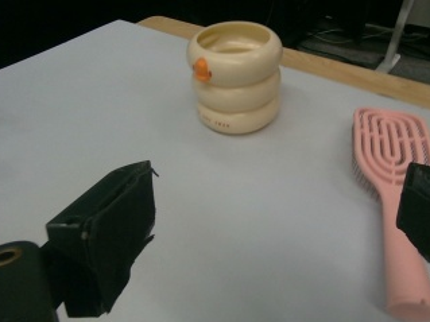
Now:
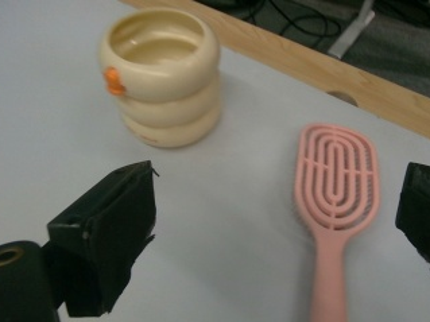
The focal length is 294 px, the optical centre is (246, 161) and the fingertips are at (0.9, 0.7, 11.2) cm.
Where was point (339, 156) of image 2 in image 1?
[392, 130]
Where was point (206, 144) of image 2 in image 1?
[267, 132]
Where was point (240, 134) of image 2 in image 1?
[297, 124]
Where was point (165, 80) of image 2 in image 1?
[241, 66]
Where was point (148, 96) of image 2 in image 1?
[225, 80]
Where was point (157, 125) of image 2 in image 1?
[229, 111]
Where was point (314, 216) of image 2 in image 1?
[377, 173]
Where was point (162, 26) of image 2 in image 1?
[235, 37]
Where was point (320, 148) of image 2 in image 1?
[373, 123]
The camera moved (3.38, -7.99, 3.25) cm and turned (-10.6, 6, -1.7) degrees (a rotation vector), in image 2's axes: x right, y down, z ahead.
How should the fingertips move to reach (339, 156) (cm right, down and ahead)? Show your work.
Same point in image 1: (392, 130)
Lens distortion: small
Without the rotation = (392, 130) rotated by (10.6, -6, 1.7) degrees = (361, 80)
Disparity in y = 80 - 156 = -76 px
Pixels from centre = 80 - 161 = -81 px
Depth = (focal length * move down - pixels from centre * move ahead) / disparity = (294 * (-7.99) - (-81) * 3.25) / (-76) = (-2349.06 - (-263.25)) / (-76) = -2085.81 / (-76) = 27.4 cm
Right of the camera = (x - centre x) * depth / focal length = (339 - 246) * 27.4 / 294 = 8.7 cm
Down from the camera = (y - centre y) * depth / focal length = (156 - 161) * 27.4 / 294 = -0.5 cm
From the fingertips = (right, down, depth) - fingertips = (8.7, -0.5, 27.4) - (0.9, 0.7, 11.2) = (7.8, -1.2, 16.2) cm
Between the fingers? no
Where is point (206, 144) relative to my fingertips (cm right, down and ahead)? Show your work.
Same point in image 1: (267, 132)
Lens distortion: small
Without the rotation = (267, 132) rotated by (10.6, -6, 1.7) degrees = (238, 76)
Disparity in y = 76 - 144 = -68 px
Pixels from centre = 76 - 161 = -85 px
Depth = (focal length * move down - pixels from centre * move ahead) / disparity = (294 * (-7.99) - (-85) * 3.25) / (-68) = (-2349.06 - (-276.25)) / (-68) = -2072.81 / (-68) = 30.5 cm
Right of the camera = (x - centre x) * depth / focal length = (206 - 246) * 30.5 / 294 = -4.1 cm
Down from the camera = (y - centre y) * depth / focal length = (144 - 161) * 30.5 / 294 = -1.8 cm
From the fingertips = (right, down, depth) - fingertips = (-4.1, -1.8, 30.5) - (0.9, 0.7, 11.2) = (-5.0, -2.5, 19.3) cm
Between the fingers? no
